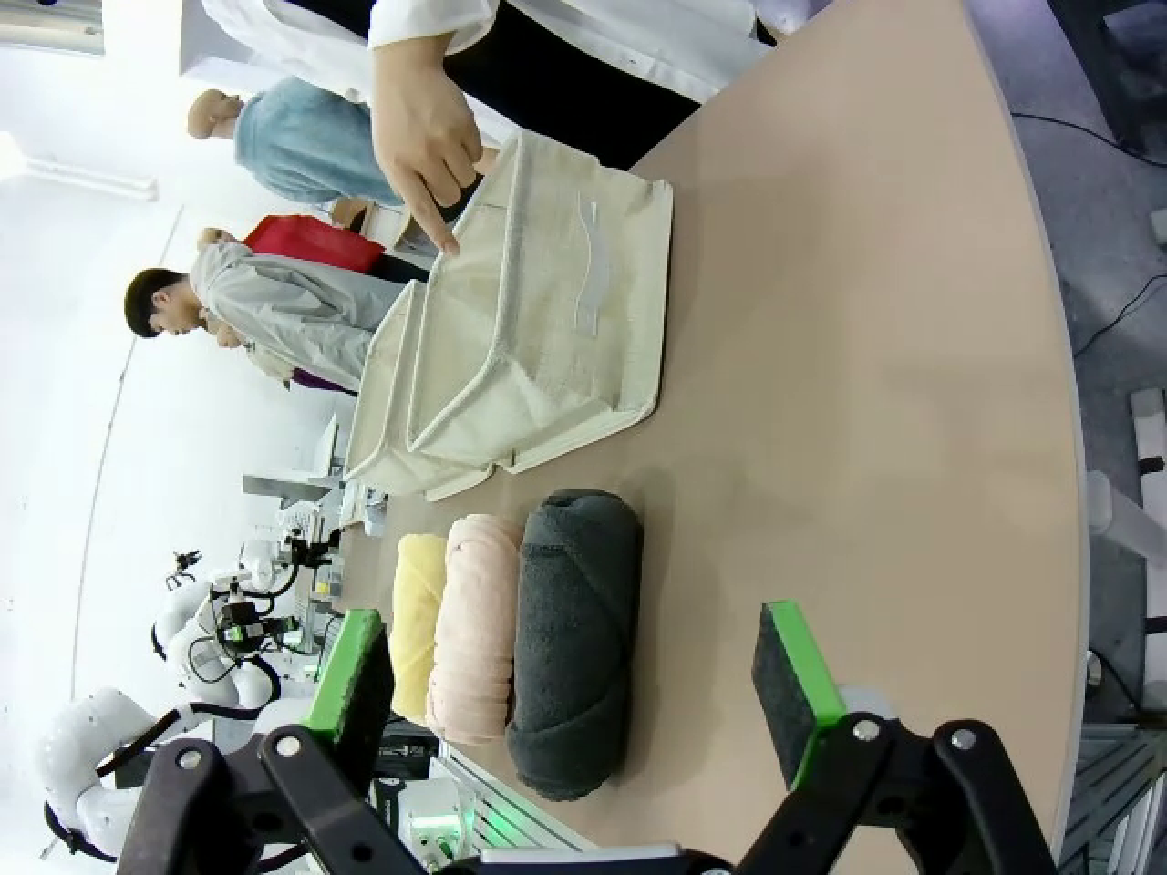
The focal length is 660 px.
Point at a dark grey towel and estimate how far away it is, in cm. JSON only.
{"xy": [580, 542], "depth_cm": 42.0}
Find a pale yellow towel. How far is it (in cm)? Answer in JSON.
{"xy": [420, 582], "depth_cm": 73.8}
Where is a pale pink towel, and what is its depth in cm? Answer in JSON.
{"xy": [467, 697], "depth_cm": 55.7}
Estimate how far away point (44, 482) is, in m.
3.453
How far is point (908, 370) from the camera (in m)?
0.296
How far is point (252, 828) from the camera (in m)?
0.086
